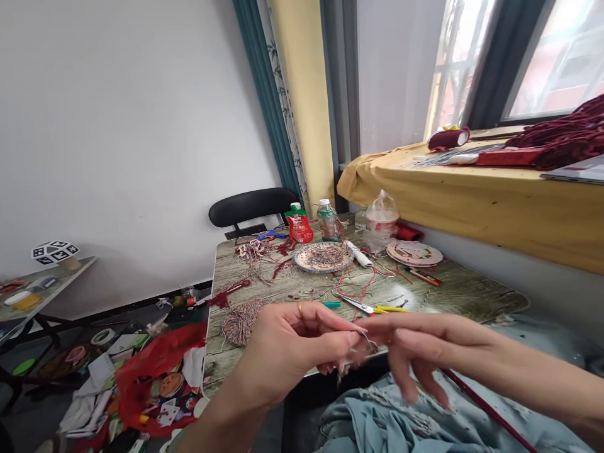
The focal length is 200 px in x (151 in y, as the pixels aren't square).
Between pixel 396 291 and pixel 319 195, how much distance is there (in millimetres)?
580

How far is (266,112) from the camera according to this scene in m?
0.834

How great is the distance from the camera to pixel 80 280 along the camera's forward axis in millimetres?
1003

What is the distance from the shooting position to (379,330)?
0.174m

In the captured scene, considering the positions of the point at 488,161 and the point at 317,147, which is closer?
the point at 488,161

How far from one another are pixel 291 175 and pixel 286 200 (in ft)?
0.576

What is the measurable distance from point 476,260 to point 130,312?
6.304 feet

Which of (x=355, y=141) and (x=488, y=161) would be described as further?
(x=355, y=141)

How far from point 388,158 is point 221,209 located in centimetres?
74.9

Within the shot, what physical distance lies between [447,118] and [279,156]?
0.866 metres

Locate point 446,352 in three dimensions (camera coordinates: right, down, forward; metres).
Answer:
(0.092, 0.108, 0.142)

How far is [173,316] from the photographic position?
1112mm

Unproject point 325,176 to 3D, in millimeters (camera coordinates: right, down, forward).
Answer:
(95, -282, 858)

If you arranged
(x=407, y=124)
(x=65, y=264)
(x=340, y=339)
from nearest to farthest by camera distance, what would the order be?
(x=340, y=339), (x=407, y=124), (x=65, y=264)

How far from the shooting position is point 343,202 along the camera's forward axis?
1076mm

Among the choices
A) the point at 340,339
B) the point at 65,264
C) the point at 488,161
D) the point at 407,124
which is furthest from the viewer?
the point at 65,264

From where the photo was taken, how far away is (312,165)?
799 millimetres

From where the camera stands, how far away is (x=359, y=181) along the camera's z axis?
0.798 metres

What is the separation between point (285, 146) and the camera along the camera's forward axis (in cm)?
88.3

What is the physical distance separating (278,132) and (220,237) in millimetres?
839

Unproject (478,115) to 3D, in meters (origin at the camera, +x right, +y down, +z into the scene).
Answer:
(0.712, -0.606, 0.925)

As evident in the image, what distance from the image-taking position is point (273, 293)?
1.807 feet

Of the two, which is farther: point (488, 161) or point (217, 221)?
point (217, 221)
